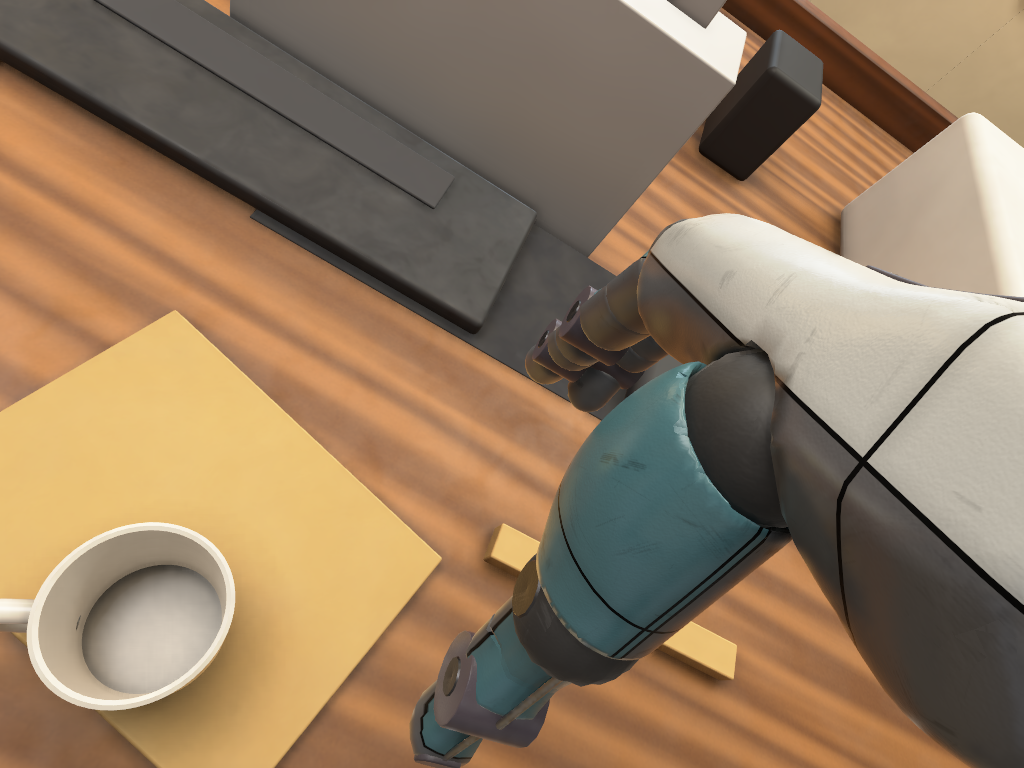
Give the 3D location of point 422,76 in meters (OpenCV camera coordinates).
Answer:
(-0.086, -0.297, 0.563)

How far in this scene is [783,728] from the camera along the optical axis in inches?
20.22

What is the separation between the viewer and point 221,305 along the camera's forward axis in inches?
18.46

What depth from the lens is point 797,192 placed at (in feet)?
3.115

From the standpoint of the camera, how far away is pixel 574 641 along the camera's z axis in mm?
116

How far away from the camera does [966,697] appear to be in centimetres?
6.1

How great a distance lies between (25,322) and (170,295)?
0.091 m

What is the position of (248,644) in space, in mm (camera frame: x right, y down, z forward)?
(-168, 166, 372)

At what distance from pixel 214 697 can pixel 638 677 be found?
315 mm

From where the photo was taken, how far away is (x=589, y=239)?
2.127ft

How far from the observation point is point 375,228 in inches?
21.17

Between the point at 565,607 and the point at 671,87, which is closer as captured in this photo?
the point at 565,607

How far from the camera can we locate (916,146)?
122.6 centimetres

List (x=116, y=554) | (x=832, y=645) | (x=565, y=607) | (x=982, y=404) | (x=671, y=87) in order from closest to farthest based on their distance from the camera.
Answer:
(x=982, y=404) → (x=565, y=607) → (x=116, y=554) → (x=671, y=87) → (x=832, y=645)

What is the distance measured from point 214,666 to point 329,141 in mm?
450

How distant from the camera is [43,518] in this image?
1.169 ft

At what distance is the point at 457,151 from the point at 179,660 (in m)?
0.510

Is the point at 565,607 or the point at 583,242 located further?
the point at 583,242

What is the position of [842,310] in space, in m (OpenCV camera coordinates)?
(0.048, -0.011, 0.085)

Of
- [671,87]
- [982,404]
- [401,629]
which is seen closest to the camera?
[982,404]

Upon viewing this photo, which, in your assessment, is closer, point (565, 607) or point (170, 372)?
point (565, 607)

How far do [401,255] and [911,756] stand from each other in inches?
26.71

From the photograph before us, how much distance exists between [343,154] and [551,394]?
30.6cm
